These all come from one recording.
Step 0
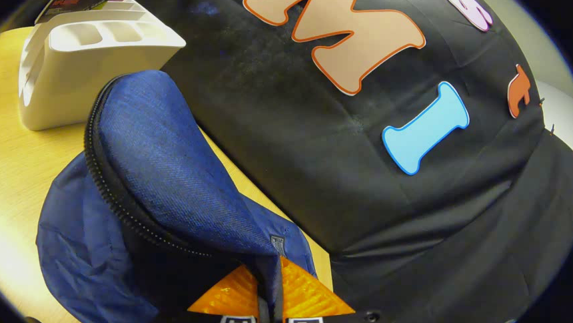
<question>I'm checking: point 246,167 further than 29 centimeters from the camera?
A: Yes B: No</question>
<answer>A</answer>
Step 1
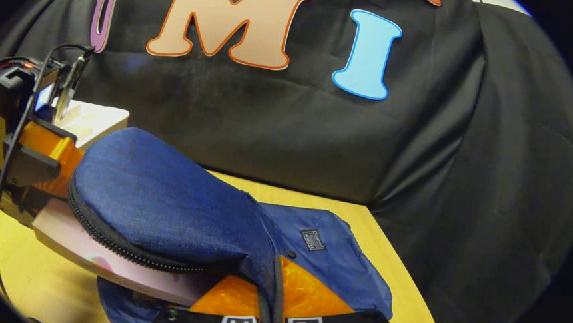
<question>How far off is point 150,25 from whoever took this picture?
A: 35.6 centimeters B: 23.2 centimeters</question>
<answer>A</answer>
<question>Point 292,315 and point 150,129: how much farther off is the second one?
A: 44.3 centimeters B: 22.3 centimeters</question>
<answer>A</answer>
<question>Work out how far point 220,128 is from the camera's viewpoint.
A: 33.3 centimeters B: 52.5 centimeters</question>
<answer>B</answer>
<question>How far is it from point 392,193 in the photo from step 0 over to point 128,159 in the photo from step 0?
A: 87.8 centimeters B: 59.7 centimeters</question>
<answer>B</answer>
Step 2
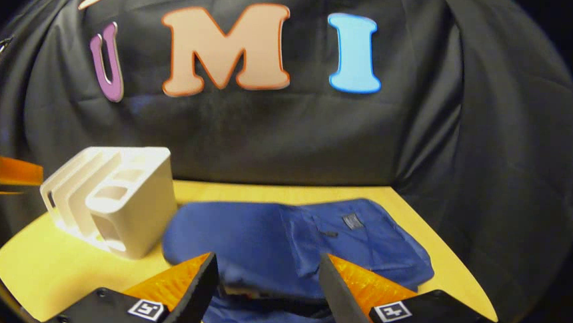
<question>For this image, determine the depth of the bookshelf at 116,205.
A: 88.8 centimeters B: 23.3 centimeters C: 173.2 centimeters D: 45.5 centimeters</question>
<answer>B</answer>
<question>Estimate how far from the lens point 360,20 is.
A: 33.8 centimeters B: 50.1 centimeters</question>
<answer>B</answer>
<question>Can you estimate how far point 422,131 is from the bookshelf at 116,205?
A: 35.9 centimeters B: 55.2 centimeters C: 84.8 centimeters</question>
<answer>C</answer>
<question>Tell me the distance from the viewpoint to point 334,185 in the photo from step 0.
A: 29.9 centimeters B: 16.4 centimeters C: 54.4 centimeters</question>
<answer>C</answer>
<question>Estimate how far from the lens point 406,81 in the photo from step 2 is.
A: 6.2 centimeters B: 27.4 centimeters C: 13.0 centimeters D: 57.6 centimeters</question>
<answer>D</answer>
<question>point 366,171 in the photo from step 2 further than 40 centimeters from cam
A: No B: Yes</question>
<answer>B</answer>
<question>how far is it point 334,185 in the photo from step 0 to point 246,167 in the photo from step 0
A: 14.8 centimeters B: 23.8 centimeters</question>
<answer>B</answer>
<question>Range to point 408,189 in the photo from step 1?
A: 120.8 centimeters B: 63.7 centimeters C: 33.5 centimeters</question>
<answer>B</answer>
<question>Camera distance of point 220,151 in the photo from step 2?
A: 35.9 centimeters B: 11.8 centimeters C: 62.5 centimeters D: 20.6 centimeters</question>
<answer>C</answer>
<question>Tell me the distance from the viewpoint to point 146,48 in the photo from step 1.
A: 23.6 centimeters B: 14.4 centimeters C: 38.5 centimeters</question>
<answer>C</answer>
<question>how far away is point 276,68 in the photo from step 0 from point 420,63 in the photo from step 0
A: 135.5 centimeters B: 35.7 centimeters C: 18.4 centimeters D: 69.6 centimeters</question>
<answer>B</answer>
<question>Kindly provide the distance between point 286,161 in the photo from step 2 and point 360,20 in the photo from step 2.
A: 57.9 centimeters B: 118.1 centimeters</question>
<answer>A</answer>
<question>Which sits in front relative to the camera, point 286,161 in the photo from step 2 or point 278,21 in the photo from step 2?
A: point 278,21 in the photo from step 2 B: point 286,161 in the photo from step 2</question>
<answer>A</answer>
